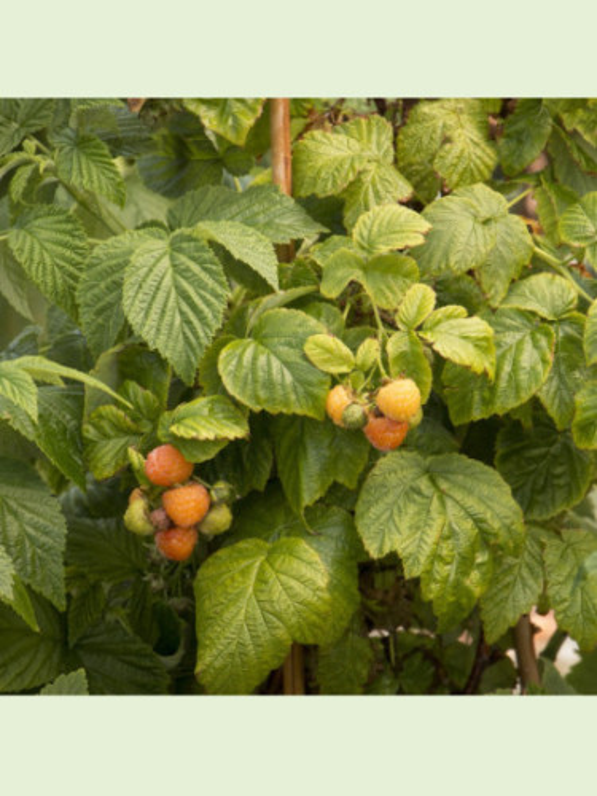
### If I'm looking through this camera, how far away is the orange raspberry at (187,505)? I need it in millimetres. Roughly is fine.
645

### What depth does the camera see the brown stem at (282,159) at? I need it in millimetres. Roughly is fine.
713

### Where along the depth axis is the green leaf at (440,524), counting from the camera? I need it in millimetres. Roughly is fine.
650

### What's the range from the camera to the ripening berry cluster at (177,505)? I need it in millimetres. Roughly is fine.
645

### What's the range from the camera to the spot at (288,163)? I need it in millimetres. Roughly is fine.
715

